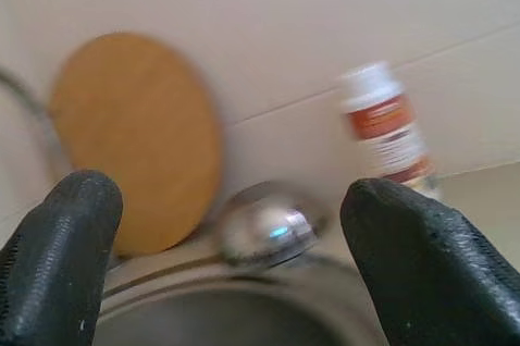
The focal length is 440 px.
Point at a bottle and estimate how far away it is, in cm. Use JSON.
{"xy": [378, 110], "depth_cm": 37.7}
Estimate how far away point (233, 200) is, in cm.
48.2
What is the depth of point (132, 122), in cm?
56.8
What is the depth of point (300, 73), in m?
0.476
